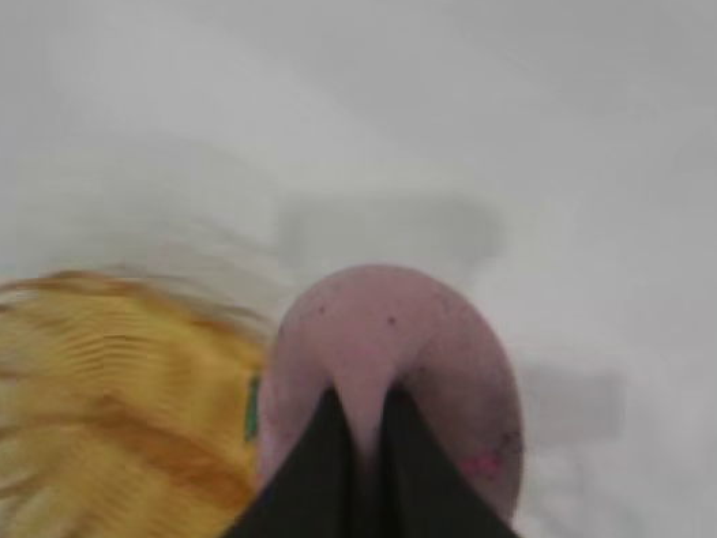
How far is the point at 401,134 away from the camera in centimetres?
26.9

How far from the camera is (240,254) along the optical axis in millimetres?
275

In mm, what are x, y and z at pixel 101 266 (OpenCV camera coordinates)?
(-104, -1, 286)

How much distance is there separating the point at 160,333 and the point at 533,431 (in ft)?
0.490

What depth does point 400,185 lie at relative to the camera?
269 millimetres

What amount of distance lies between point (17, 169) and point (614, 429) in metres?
0.258

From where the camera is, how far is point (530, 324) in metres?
0.264

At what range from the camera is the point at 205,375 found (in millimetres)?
274

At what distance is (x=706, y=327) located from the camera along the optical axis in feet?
0.839

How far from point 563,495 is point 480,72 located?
16.4 cm

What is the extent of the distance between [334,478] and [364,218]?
0.185 metres

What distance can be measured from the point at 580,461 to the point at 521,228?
90mm

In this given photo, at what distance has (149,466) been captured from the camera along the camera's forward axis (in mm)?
271

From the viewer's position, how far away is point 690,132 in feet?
0.853

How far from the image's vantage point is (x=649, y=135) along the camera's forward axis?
0.856 ft

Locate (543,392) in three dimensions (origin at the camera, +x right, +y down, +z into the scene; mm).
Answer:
(70, 47, 265)

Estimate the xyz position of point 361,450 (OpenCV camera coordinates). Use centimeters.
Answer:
(0.1, 2.6, 10.1)

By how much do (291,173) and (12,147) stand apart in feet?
0.389
